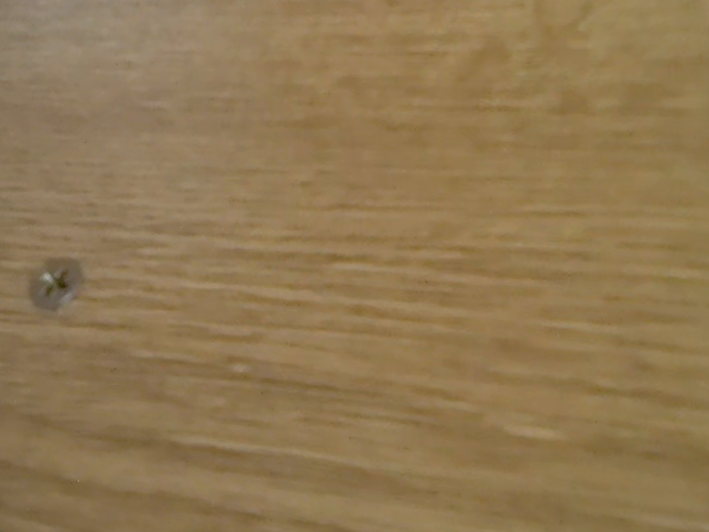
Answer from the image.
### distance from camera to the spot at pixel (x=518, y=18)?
Looks like 0.107 m.

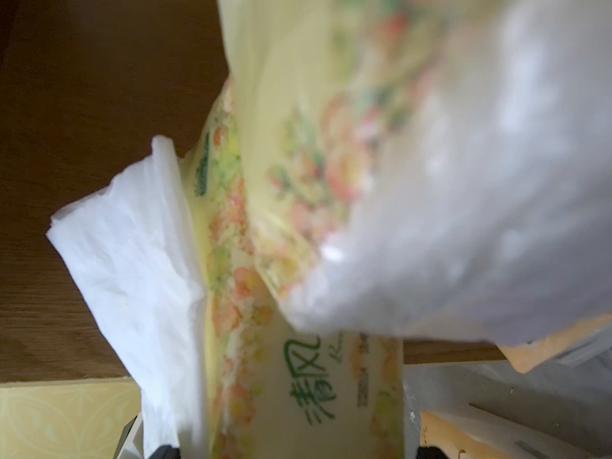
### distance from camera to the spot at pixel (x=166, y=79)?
Looks like 0.219 m.

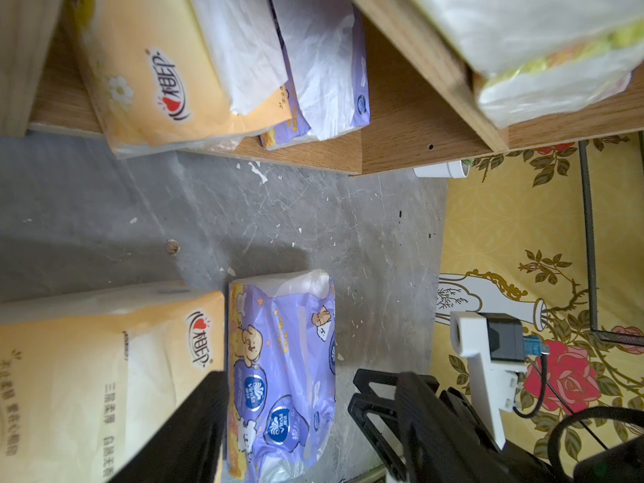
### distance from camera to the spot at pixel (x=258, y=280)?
Looks like 0.208 m.

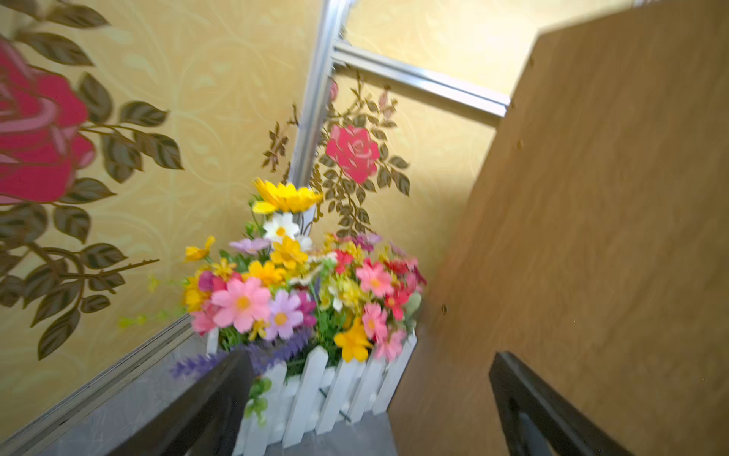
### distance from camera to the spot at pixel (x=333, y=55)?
Looks like 0.497 m.

